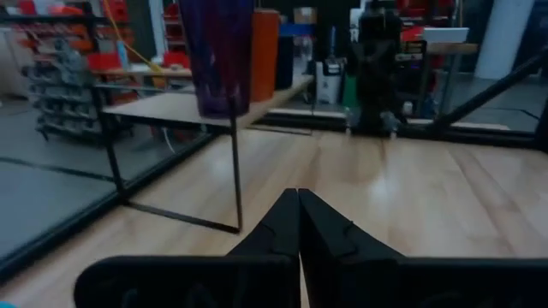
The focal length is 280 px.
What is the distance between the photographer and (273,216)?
79 mm

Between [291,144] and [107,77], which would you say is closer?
[291,144]

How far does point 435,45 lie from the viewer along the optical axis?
209.7 centimetres

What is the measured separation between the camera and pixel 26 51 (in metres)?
2.87

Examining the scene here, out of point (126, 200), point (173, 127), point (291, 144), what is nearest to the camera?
point (173, 127)

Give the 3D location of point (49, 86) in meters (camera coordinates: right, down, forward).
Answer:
(-2.409, -0.743, 2.910)

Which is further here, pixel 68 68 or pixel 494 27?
pixel 494 27

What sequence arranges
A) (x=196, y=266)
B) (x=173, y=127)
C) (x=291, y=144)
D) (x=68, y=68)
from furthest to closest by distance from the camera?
(x=68, y=68)
(x=291, y=144)
(x=173, y=127)
(x=196, y=266)

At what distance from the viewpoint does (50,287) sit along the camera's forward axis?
276 millimetres

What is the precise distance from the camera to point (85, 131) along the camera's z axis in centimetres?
295.3

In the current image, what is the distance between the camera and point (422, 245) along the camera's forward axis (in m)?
0.33

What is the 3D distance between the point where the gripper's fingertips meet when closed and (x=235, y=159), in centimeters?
21.3

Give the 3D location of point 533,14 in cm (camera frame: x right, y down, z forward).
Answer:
(365.0, -201.1, 390.3)

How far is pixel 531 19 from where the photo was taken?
3.93m

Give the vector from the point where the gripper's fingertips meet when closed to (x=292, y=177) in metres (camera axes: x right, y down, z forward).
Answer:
(0.019, 0.018, 0.381)

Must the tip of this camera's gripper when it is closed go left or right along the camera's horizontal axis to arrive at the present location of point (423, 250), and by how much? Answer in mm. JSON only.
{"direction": "right", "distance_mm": 165}

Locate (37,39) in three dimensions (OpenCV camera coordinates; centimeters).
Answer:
(-238.9, -117.1, 274.5)

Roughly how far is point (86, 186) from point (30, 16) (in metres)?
1.88

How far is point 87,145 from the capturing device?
9.484 feet

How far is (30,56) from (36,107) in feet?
1.75

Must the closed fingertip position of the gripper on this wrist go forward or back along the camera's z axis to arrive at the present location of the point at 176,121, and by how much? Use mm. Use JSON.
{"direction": "forward", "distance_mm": 210}

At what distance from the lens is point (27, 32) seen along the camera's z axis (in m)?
2.73

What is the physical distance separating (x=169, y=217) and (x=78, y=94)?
10.476ft

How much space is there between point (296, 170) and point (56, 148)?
127.20 inches

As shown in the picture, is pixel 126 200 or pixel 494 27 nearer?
pixel 126 200

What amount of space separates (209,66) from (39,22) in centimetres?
344.3

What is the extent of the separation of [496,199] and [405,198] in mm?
142
